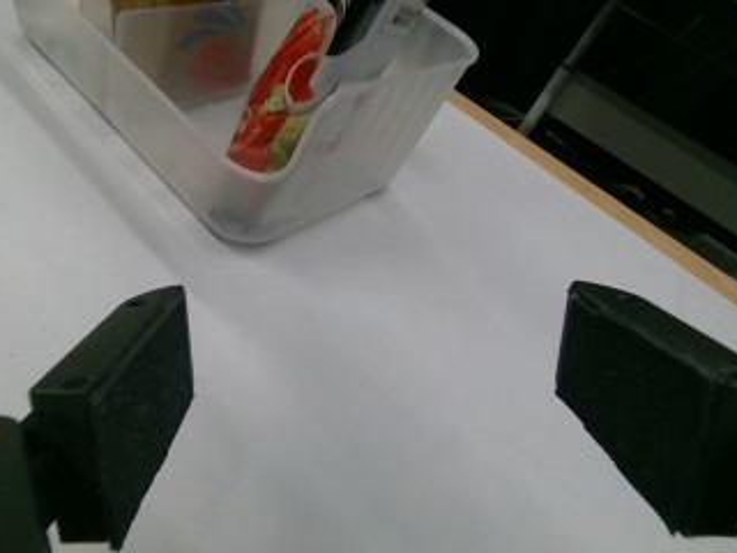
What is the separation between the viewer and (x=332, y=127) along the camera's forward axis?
0.637 feet

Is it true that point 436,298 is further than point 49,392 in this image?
Yes

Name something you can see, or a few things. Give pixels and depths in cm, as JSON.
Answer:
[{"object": "bin", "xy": [305, 162], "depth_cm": 19.9}]

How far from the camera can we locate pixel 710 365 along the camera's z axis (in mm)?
71

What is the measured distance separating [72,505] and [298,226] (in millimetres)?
193

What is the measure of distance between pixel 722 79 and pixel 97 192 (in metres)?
1.939

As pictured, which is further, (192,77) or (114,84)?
(192,77)

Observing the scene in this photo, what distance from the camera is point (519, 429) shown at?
23.0 cm

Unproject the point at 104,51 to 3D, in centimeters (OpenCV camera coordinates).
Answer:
(-12.0, -10.2, 21.7)

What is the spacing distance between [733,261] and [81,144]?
2.249 m

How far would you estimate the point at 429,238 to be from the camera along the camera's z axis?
0.294 metres

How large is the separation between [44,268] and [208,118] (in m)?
0.135

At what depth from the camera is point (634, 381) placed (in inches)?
3.21

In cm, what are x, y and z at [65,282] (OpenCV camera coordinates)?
(-12.1, 0.2, 19.1)

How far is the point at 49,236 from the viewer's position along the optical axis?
0.202 metres

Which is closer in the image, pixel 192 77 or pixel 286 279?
pixel 286 279

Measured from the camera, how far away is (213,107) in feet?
0.961

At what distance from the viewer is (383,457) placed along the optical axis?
0.195m
